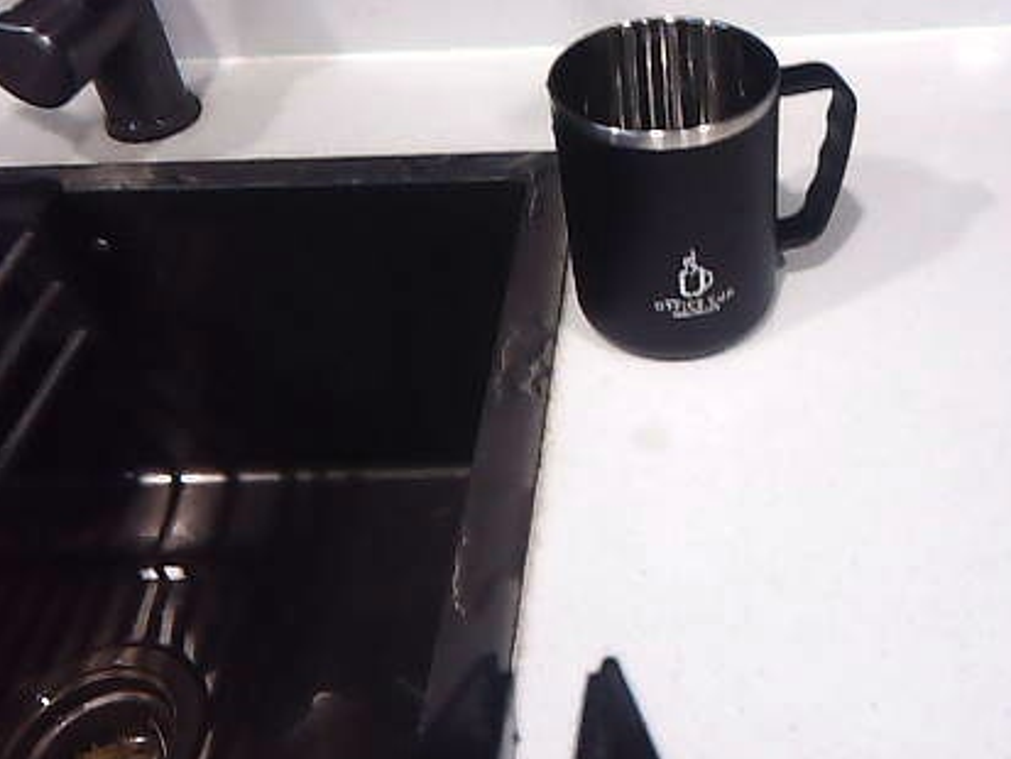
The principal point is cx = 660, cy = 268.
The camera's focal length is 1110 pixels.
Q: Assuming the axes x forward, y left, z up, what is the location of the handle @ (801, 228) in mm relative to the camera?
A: [458, -58, 16]
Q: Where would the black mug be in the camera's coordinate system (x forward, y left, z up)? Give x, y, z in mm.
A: [447, -2, 67]
